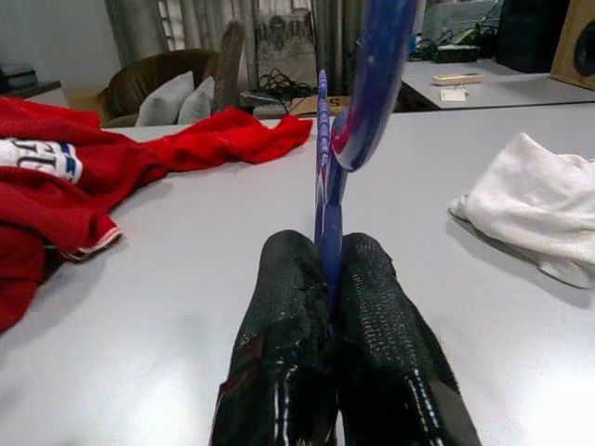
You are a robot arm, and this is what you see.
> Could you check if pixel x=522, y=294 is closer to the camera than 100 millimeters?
No
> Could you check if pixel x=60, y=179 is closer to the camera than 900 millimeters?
Yes
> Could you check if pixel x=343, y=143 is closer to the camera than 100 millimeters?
Yes
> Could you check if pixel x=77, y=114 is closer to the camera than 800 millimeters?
Yes
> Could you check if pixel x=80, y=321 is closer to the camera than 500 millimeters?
Yes
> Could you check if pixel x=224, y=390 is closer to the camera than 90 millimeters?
Yes
